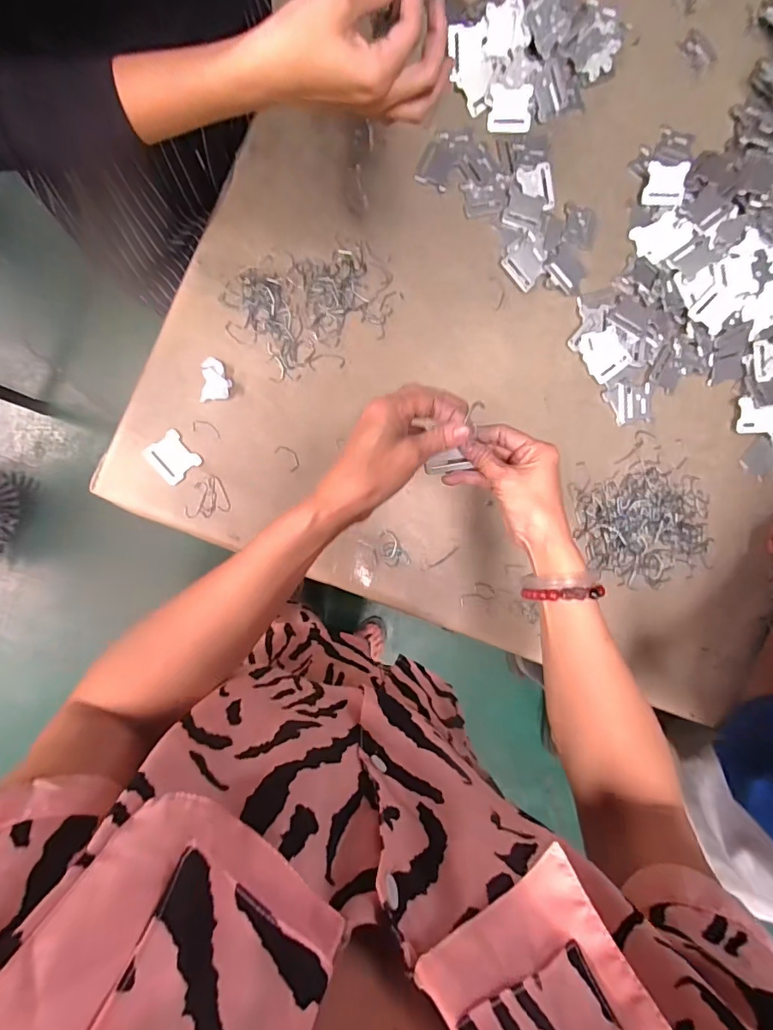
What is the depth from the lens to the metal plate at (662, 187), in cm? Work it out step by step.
Edge pixels: (641, 204), (690, 162)
True size across the line of sight ≈ 8.2 cm
Size in pixels = √((690 − 641)² + (204 − 162)²) = 65 px
Focal length ≈ 480 px
Distance from the camera = focal length × true size ÷ size in pixels = 480 × 8.2 ÷ 65 = 60.6 cm
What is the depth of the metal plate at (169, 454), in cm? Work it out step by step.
Edge pixels: (151, 444), (182, 481)
True size across the line of sight ≈ 5.5 cm
Size in pixels = √((182 − 151)² + (481 − 444)²) = 48 px
Distance from the camera = focal length × true size ÷ size in pixels = 480 × 5.5 ÷ 48 = 55.0 cm
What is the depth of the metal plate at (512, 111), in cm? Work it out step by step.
Edge pixels: (499, 83), (499, 133)
True size across the line of sight ≈ 6.2 cm
Size in pixels = 133 − 83 = 50 px
Distance from the camera = focal length × true size ÷ size in pixels = 480 × 6.2 ÷ 50 = 59.5 cm
